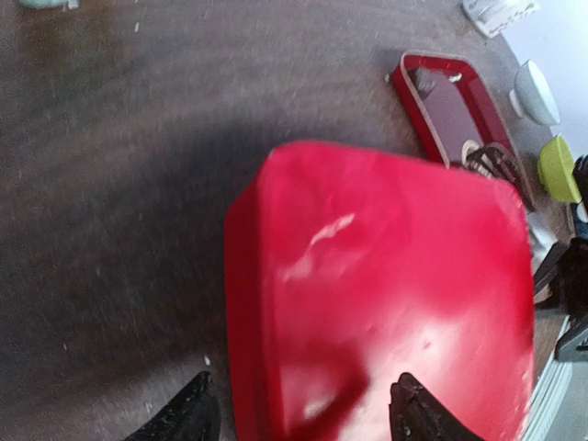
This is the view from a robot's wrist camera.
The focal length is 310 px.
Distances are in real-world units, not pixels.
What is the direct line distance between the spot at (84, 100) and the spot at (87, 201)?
5.8 cm
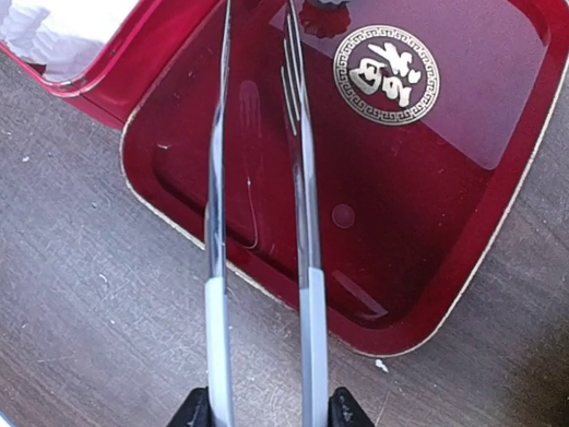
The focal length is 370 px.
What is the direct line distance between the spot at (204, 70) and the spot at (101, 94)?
5.9 cm
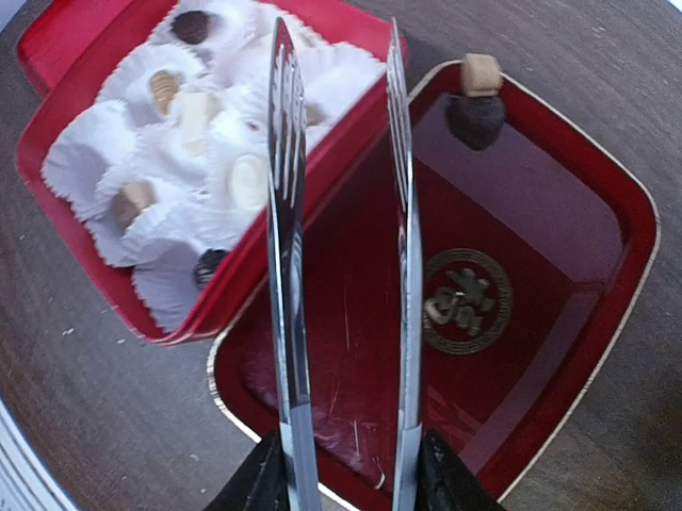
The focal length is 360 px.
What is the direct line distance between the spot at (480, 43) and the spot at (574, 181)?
11.2 cm
